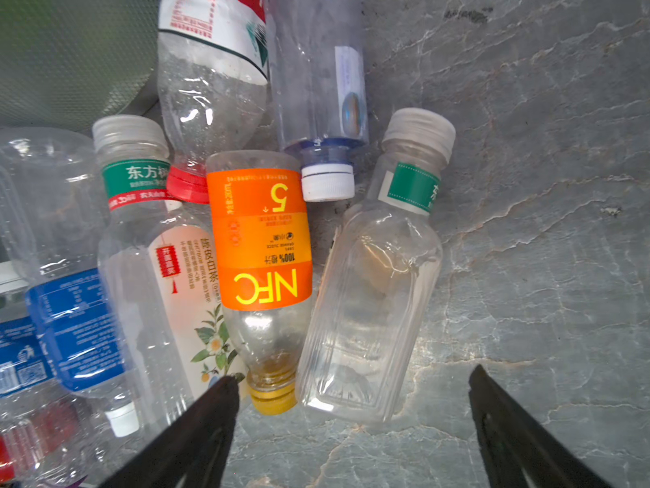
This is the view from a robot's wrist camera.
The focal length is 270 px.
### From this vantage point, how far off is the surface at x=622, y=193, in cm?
14.6

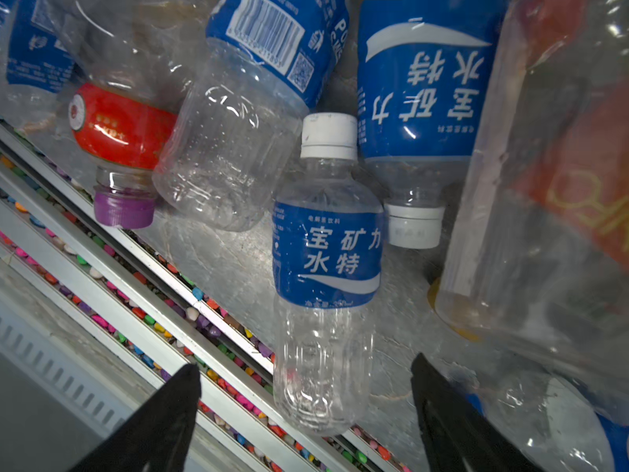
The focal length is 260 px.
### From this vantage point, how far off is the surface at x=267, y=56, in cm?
10.9

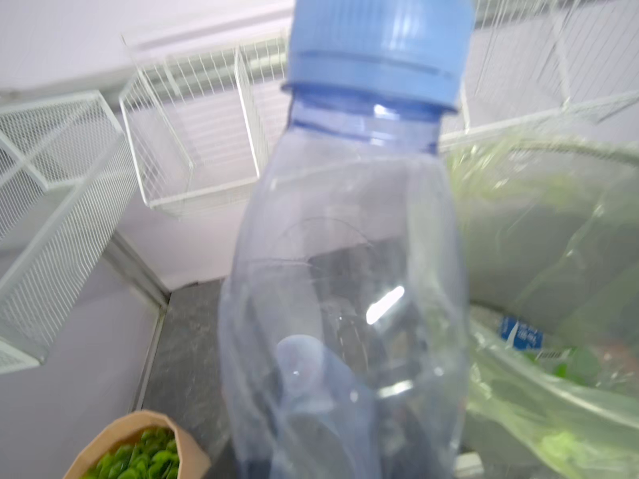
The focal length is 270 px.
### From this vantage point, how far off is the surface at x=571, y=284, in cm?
34.1

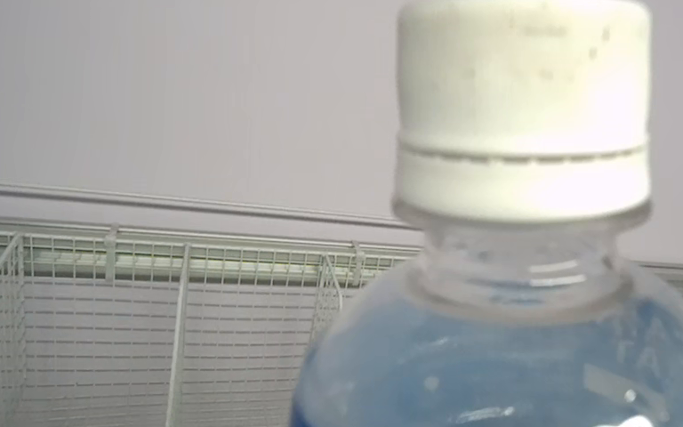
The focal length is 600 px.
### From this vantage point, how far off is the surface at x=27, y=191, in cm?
53.9

